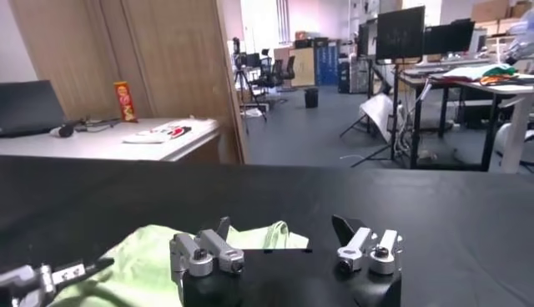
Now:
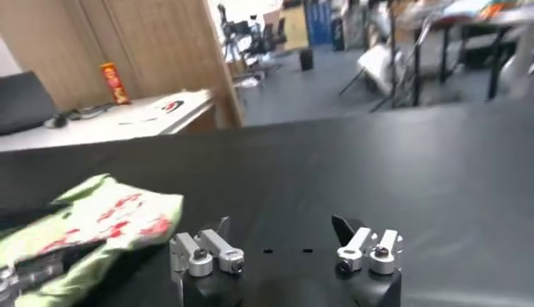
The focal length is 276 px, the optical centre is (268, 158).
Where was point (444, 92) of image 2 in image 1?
[442, 146]
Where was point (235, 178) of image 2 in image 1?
[236, 217]
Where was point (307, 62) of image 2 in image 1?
[312, 101]
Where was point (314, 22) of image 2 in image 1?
[322, 64]
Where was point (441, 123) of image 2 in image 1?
[440, 188]
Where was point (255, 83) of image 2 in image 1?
[259, 113]
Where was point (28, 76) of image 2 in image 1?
[44, 84]
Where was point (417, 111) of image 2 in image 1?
[417, 171]
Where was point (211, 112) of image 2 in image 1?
[215, 142]
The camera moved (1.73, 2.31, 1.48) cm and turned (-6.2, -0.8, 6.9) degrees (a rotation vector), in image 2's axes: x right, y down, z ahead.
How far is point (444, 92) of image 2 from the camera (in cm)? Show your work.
Match in image 1: (442, 146)
Lens distortion: small
With the camera's turn undone = (442, 146) rotated by (6.2, 0.8, -6.9) degrees = (445, 94)
Parallax in y = 94 - 92 = 2 px, too small to triangulate
Estimated depth: about 266.5 cm
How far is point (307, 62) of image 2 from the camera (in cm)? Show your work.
Match in image 1: (312, 101)
Lens distortion: small
With the camera's turn undone = (312, 101) rotated by (6.2, 0.8, -6.9) degrees = (308, 64)
Parallax in y = 64 - 62 = 2 px, too small to triangulate
Estimated depth: about 512.3 cm
